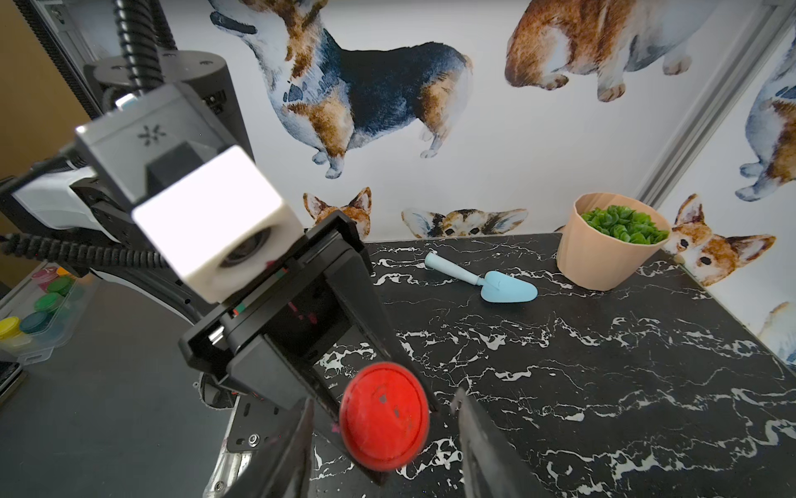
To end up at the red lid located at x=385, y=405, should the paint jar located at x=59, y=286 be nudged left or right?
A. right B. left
A
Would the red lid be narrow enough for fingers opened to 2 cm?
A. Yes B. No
B
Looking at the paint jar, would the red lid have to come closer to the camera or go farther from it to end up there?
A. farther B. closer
A
